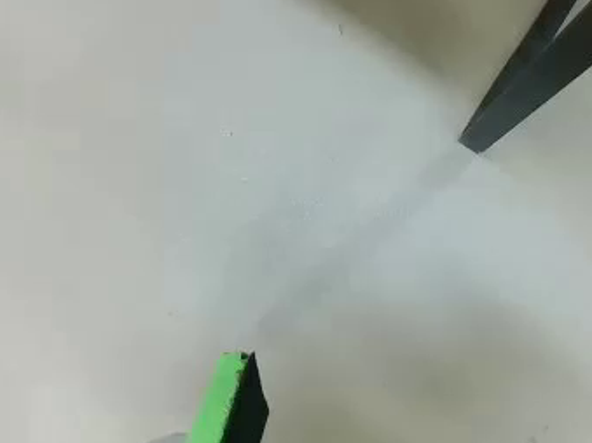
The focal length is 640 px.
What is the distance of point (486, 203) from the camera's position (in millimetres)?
229

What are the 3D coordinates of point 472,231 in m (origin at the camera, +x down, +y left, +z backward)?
(0.004, -0.065, -0.229)

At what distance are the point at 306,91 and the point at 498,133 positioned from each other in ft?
0.240

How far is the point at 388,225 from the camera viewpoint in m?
0.232

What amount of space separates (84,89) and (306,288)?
11.7 cm

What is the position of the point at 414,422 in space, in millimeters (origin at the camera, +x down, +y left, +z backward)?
(76, -43, -228)

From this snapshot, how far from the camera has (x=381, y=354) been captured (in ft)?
0.755

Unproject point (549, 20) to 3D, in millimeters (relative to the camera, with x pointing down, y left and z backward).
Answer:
(-79, -99, -227)

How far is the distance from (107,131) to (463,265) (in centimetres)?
14.6

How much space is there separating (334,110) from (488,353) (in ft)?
0.354

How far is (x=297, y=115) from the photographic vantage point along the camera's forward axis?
235 mm

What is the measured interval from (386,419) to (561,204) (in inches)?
4.12

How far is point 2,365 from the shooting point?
0.241 metres

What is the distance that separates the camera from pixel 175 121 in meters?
0.239

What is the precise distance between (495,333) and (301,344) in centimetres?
7.2

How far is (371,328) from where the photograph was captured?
23.1 cm

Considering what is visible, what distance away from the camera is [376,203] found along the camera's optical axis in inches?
9.14

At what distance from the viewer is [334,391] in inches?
9.09
